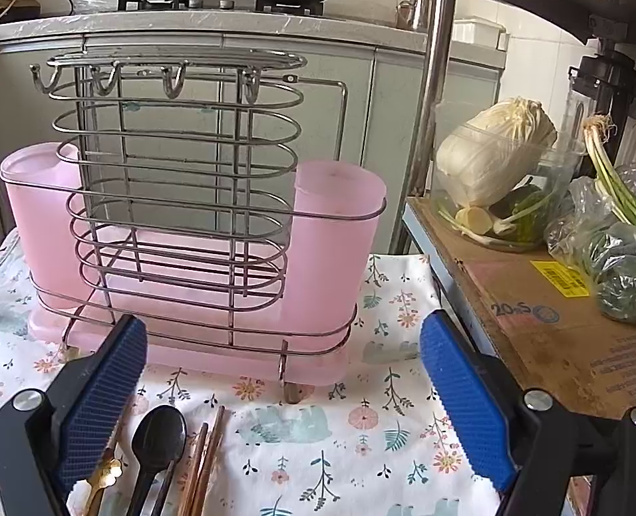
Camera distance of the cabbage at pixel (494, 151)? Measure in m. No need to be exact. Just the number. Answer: 0.47
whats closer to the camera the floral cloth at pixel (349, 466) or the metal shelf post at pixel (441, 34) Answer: floral cloth
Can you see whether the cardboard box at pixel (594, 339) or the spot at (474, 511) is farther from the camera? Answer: cardboard box at pixel (594, 339)
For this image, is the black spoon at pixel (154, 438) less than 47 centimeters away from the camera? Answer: Yes.
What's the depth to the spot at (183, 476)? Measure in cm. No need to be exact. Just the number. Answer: 23
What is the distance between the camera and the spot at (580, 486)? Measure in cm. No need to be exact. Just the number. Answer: 21
